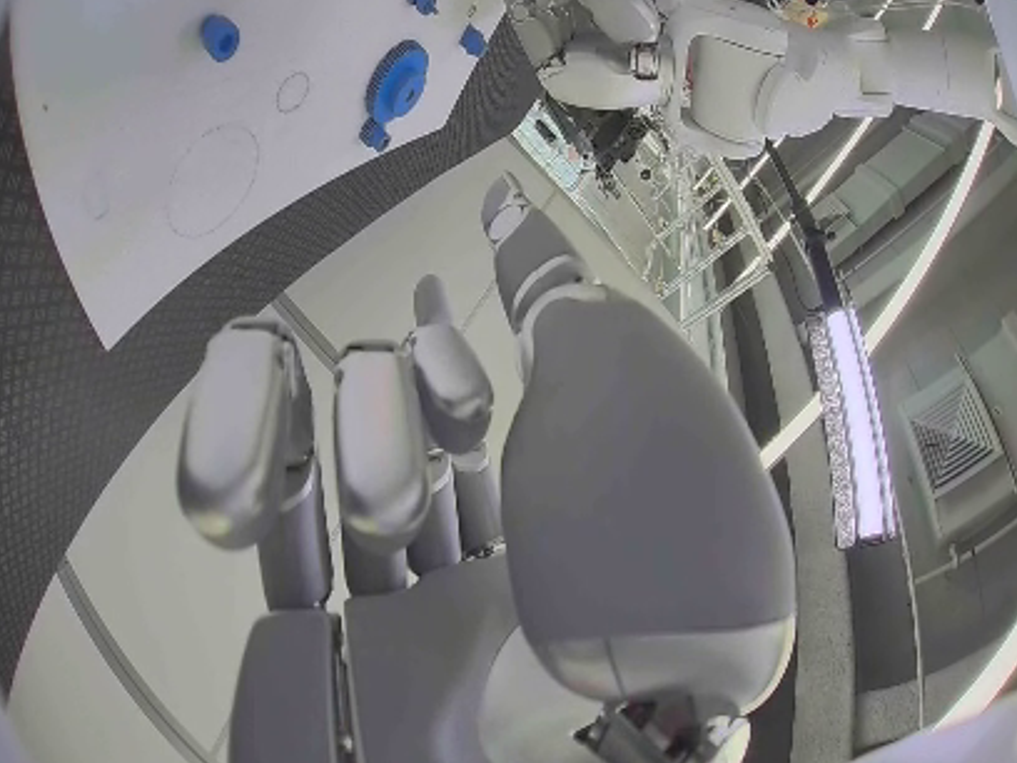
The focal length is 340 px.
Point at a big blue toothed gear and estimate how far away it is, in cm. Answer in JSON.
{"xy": [397, 83], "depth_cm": 22.4}
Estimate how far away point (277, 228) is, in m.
0.238
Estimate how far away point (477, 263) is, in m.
1.278
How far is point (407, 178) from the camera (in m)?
0.439
